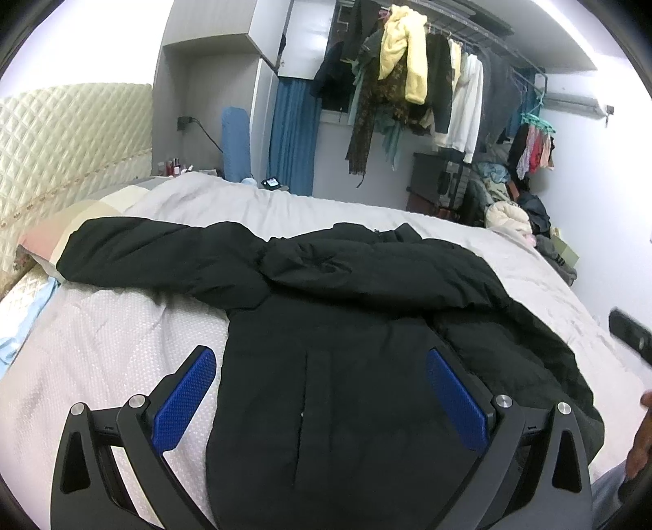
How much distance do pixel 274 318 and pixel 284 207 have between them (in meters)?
0.536

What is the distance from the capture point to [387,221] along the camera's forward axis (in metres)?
0.843

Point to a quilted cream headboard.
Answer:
(73,143)

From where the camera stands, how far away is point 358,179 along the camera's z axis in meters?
2.310

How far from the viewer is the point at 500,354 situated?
284 millimetres

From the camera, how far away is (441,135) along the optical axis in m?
1.117

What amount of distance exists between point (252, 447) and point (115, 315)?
0.270 m

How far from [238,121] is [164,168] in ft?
1.627

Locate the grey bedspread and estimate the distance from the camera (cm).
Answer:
[122,338], 24.7 cm

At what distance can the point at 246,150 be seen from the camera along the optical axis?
1203mm

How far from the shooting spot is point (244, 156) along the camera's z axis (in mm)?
1182

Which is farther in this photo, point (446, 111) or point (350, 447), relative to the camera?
point (446, 111)

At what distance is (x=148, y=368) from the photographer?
22.4cm

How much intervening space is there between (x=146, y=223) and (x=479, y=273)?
61.8 centimetres

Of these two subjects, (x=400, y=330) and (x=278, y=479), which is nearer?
(x=278, y=479)

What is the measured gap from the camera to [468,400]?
0.067m

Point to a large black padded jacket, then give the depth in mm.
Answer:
[334,326], 324 mm

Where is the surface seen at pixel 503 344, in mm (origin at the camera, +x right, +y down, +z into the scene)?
(290, 111, 312)

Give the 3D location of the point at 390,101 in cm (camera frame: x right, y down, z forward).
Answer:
(37.0, -91.7, 107.0)

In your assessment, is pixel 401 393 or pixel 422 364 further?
pixel 422 364
